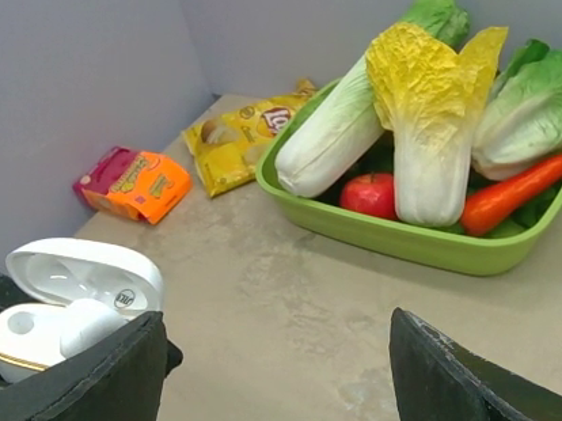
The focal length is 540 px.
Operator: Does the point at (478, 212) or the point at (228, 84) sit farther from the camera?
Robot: point at (228, 84)
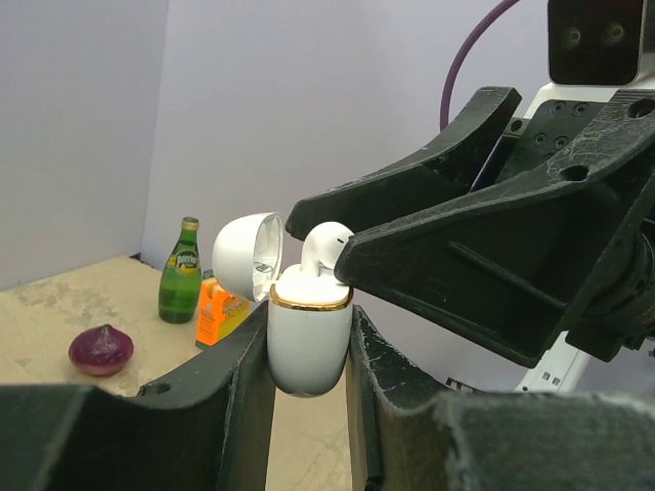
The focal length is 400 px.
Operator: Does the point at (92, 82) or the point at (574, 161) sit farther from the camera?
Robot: point at (92, 82)
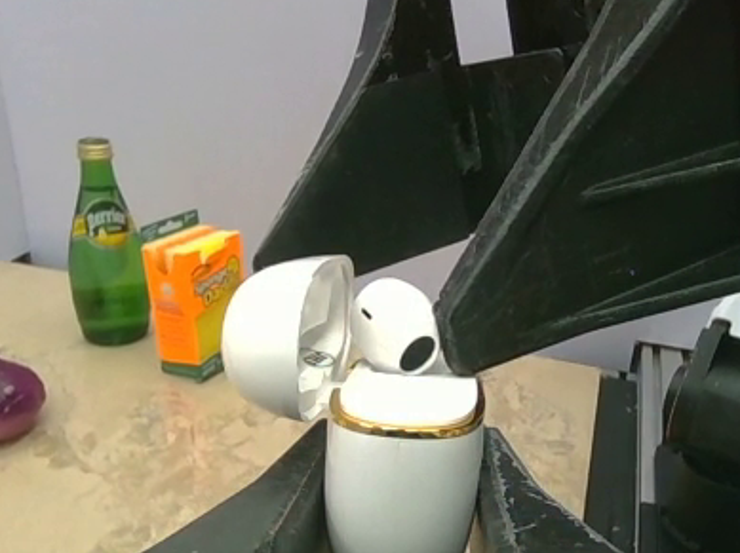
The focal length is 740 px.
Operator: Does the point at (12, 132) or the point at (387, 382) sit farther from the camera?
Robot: point at (12, 132)
